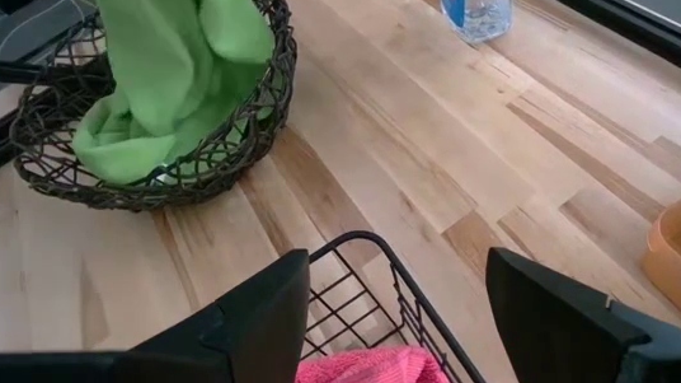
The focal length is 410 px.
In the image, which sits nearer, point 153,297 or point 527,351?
point 527,351

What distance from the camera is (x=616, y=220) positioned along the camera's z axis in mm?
318

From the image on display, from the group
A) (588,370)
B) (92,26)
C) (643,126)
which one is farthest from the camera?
(92,26)

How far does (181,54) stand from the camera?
1.293ft

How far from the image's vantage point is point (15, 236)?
0.537 m

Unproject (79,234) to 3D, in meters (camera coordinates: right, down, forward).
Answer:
(-0.306, 0.051, 0.503)

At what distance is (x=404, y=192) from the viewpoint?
1.285 feet

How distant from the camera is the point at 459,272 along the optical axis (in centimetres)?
33.9

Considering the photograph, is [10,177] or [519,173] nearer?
[519,173]

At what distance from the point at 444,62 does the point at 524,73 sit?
0.087m

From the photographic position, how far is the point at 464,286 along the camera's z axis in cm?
33.2

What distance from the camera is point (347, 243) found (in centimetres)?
38.5

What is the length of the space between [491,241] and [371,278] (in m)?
0.107

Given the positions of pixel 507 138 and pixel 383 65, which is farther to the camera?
pixel 383 65

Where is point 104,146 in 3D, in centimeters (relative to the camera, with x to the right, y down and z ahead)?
(-23.1, -4.4, 42.0)

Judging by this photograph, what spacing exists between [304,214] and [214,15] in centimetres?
20.3

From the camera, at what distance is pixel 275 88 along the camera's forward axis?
39.3cm

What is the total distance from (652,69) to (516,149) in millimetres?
151

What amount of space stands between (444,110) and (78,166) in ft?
1.326

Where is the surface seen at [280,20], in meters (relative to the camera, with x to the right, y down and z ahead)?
(-0.058, -0.166, 0.409)

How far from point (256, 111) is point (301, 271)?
308mm

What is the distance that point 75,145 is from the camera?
42.9 centimetres

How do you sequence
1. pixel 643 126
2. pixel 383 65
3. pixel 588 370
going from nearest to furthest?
pixel 588 370 → pixel 643 126 → pixel 383 65
